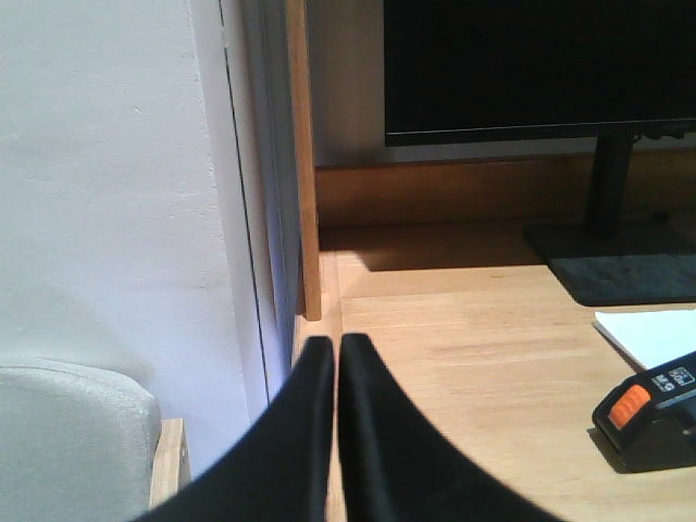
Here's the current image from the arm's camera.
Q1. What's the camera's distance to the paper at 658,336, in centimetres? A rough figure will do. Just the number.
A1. 45

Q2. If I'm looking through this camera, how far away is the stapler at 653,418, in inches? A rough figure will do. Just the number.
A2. 13

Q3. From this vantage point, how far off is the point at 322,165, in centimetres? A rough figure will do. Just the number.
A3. 71

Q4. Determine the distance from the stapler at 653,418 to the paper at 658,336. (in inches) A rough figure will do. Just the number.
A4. 6

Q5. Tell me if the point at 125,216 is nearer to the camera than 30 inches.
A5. yep

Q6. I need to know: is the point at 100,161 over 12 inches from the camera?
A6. yep

